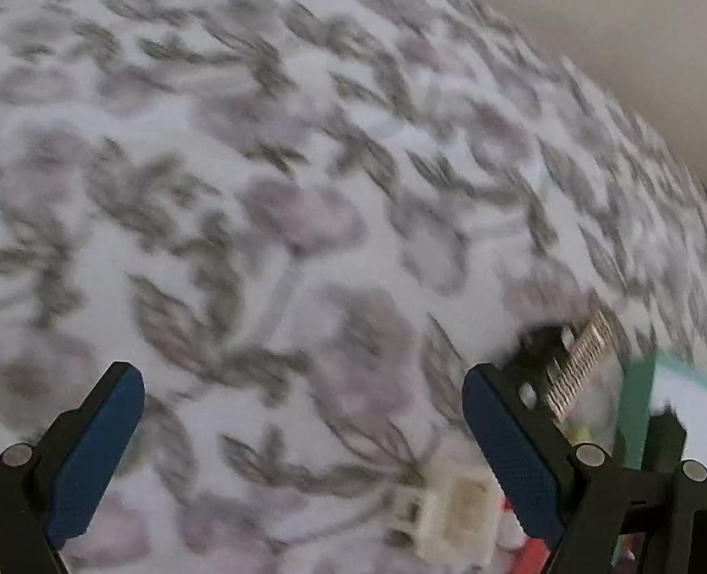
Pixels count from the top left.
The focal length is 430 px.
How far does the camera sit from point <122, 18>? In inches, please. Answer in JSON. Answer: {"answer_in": 9.2}
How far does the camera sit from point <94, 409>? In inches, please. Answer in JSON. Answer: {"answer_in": 3.1}
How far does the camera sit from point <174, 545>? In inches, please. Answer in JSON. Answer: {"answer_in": 6.2}
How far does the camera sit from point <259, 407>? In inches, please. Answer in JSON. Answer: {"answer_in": 7.4}
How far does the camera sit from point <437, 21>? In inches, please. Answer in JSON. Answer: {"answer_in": 12.5}
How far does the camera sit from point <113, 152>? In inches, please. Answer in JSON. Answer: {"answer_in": 7.9}
